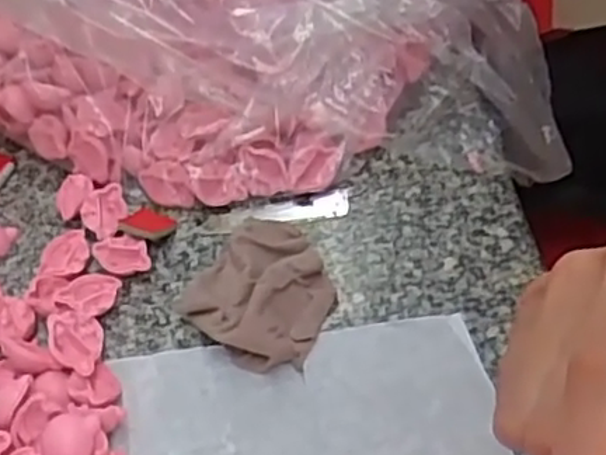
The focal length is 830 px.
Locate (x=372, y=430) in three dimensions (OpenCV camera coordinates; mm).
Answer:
(37, 107, 433)

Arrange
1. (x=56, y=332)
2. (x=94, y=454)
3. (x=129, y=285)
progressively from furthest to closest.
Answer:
(x=129, y=285), (x=56, y=332), (x=94, y=454)

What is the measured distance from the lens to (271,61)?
532mm

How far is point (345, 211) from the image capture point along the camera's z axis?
528 millimetres

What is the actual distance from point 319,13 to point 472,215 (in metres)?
0.16

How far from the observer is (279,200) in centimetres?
53.3

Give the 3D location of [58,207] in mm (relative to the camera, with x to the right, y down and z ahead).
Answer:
(-160, -13, 540)

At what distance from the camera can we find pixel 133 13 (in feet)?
1.72

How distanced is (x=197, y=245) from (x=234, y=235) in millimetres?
29

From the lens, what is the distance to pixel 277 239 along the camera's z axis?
1.662 ft

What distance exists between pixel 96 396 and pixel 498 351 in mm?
221

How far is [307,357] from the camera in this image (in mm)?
461

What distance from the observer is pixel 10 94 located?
1.794 ft

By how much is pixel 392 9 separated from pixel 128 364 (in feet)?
0.90

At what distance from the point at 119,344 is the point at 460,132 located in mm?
257

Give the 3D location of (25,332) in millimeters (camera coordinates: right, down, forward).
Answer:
(-163, 61, 480)

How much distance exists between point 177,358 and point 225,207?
0.365ft

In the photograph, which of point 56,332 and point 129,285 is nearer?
point 56,332

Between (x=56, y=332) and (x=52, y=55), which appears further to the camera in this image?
(x=52, y=55)

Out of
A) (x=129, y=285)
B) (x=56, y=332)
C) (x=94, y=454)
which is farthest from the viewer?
(x=129, y=285)

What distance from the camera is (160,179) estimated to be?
53.7 centimetres

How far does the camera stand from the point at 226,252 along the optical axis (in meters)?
0.50

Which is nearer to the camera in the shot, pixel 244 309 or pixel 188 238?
pixel 244 309
